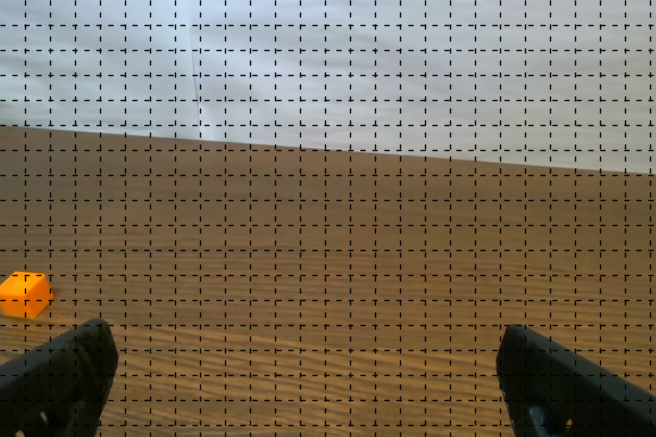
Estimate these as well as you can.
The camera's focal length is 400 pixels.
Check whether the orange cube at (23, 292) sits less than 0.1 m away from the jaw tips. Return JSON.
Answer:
{"result": false}
